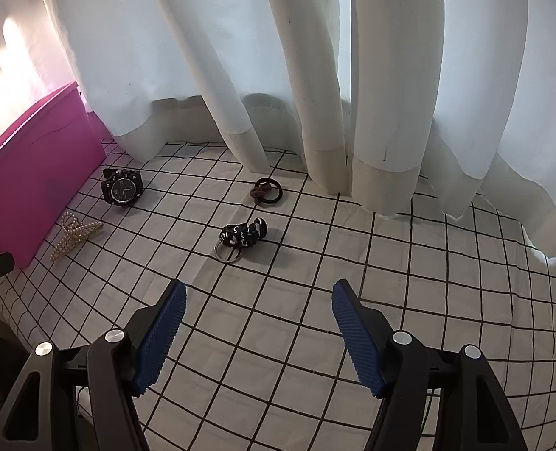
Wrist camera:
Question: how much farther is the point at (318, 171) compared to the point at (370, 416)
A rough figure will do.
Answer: Roughly 0.13 m

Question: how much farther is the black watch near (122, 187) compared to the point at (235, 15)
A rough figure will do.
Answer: Roughly 0.09 m

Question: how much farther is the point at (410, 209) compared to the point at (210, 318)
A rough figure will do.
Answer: Roughly 0.05 m

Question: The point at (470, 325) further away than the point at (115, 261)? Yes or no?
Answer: No

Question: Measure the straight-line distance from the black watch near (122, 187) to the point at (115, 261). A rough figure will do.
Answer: Roughly 0.11 m

